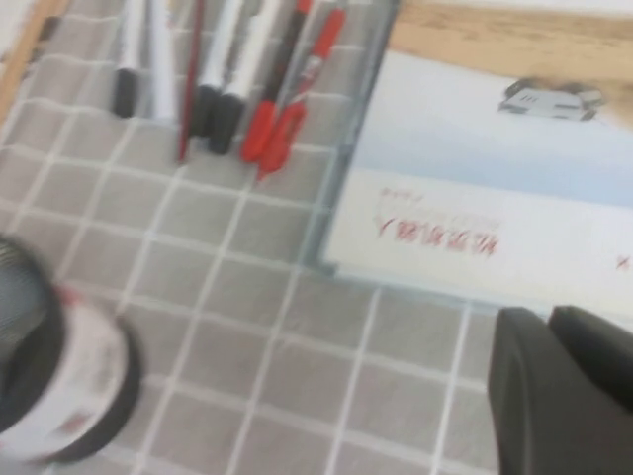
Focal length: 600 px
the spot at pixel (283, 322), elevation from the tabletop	0.0 centimetres
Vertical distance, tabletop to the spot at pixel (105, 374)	4.2 centimetres
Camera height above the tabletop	30.4 centimetres
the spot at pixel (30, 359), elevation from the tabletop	9.4 centimetres
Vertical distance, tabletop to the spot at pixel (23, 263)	10.6 centimetres
